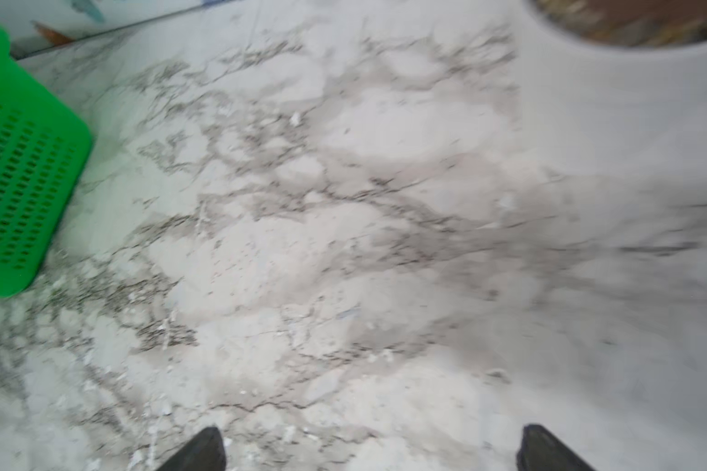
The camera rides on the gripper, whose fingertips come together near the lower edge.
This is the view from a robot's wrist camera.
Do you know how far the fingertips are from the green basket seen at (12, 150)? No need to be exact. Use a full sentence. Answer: From the fingertips, the distance to the green basket comes to 40 cm.
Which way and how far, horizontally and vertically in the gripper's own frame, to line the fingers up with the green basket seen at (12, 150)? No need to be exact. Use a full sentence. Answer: In the gripper's own frame, pointing the fingers straight at the green basket seen at (12, 150) calls for a shift of 33 cm left and 6 cm up.
